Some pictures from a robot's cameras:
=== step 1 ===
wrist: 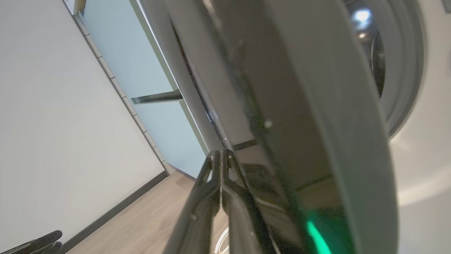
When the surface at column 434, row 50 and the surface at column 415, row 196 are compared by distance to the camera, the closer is the surface at column 434, row 50.
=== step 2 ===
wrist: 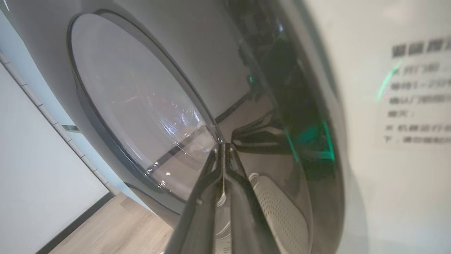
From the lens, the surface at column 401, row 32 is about 0.05 meters away.
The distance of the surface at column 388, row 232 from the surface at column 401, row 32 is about 0.11 meters.
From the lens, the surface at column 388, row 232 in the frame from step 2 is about 0.09 meters away.
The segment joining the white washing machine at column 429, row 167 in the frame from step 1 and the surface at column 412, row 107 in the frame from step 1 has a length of 0.07 meters.
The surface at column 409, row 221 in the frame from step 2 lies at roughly 0.08 meters from the camera.
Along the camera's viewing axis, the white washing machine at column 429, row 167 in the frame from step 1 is 0.20 meters out.
